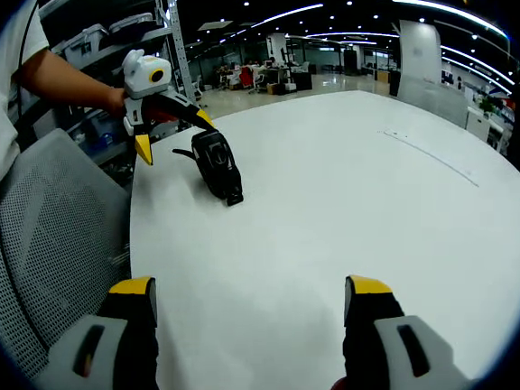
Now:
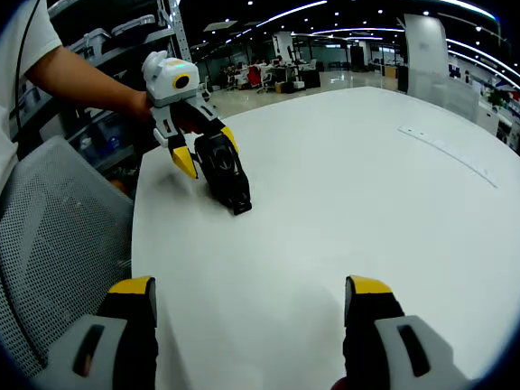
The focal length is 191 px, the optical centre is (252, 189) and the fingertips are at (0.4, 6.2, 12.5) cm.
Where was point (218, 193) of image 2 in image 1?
[212, 186]
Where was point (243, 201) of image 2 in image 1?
[235, 193]
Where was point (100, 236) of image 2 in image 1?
[98, 227]
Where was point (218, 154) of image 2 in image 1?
[214, 150]
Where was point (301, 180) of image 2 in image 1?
[289, 176]
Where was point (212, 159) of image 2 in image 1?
[209, 154]
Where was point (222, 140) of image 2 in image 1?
[217, 137]
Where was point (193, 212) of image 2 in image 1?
[188, 204]
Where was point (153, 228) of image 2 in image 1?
[150, 220]
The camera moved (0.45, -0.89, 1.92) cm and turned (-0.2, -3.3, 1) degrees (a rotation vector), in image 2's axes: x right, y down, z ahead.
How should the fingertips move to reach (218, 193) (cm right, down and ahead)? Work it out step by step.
Same point in image 1: (212, 186)
Lens distortion: small
Without the rotation = (212, 186) rotated by (0.2, 3.3, -1) degrees = (223, 186)
Disparity in y = 186 - 193 = -7 px, too small to triangulate
Depth ≈ 24.7 cm
Right of the camera = (x - centre x) * depth / focal length = (218 - 252) * 24.7 / 191 = -4.4 cm
Down from the camera = (y - centre y) * depth / focal length = (193 - 189) * 24.7 / 191 = 0.5 cm
Offset = (right, down, depth) - fingertips = (-4.4, 0.5, 24.7) - (0.4, 6.2, 12.5) = (-4.8, -5.7, 12.2) cm
Is that point where the fingertips would close? no
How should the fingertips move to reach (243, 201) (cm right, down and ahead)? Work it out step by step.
Same point in image 1: (235, 193)
Lens distortion: small
Without the rotation = (235, 193) rotated by (0.2, 3.3, -1) degrees = (246, 193)
Disparity in y = 193 - 201 = -8 px, too small to triangulate
Depth ≈ 23.4 cm
Right of the camera = (x - centre x) * depth / focal length = (243 - 252) * 23.4 / 191 = -1.1 cm
Down from the camera = (y - centre y) * depth / focal length = (201 - 189) * 23.4 / 191 = 1.5 cm
Offset = (right, down, depth) - fingertips = (-1.1, 1.5, 23.4) - (0.4, 6.2, 12.5) = (-1.5, -4.7, 10.9) cm
Is that point where the fingertips would close? no
